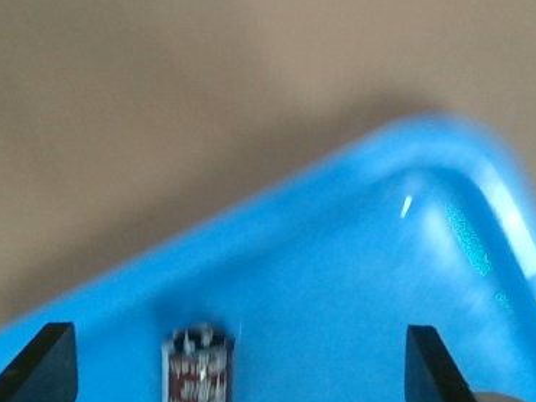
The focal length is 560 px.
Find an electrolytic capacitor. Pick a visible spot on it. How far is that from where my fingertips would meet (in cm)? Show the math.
Where the fingertips would meet: at (241, 355), depth: about 16.4 cm
Electrolytic capacitor: at (198, 394), depth: about 22.0 cm
Ahead = object depth - fingertip depth = 22.0 - 16.4 = 5.6 cm
Right of the fingertips: about -2.0 cm
Down from the fingertips: about 3.7 cm
Distance = sqrt(ahead^2 + right^2 + down^2) = sqrt(5.6^2 + (-2.0)^2 + 3.7^2) = 7.0 cm
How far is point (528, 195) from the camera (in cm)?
23.4
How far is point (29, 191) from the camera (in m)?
0.247
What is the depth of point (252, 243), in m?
0.207
